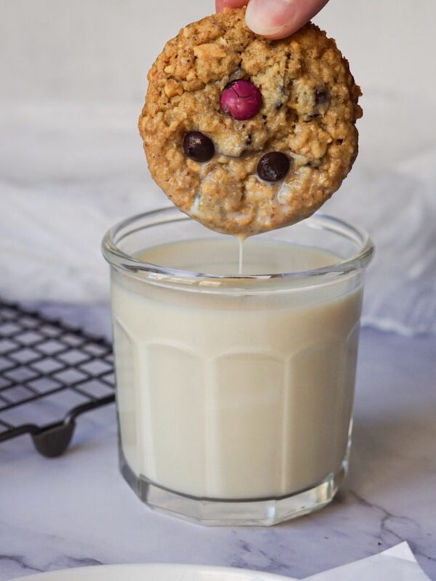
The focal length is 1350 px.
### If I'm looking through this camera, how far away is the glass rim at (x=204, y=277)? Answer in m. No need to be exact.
roughly 0.42m

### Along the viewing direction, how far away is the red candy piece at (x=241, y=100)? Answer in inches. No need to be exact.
roughly 16in

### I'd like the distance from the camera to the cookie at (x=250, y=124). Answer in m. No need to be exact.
roughly 0.42m

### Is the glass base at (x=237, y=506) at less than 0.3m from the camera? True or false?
false

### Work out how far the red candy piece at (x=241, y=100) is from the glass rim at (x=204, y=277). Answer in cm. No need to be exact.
roughly 6cm

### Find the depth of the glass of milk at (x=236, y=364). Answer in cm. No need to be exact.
roughly 43cm

